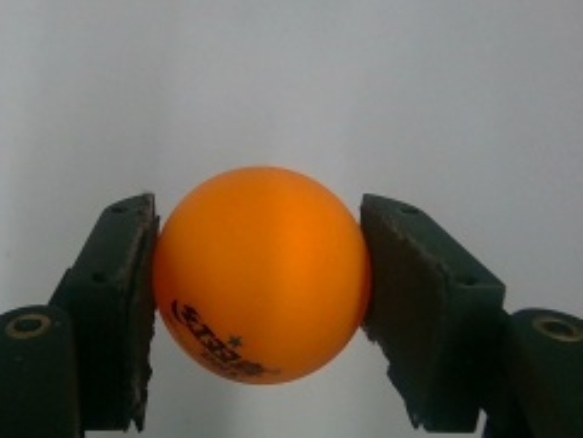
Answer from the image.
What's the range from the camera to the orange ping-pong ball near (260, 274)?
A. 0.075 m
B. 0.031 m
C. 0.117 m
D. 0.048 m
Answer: A
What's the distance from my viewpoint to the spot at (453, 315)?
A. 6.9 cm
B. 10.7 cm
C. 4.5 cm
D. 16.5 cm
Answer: A
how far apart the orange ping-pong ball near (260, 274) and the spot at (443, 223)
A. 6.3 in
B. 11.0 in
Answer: A
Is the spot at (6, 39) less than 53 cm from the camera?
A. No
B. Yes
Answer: B
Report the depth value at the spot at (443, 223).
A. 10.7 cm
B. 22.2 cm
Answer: B
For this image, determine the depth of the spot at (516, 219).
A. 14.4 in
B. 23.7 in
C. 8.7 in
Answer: C
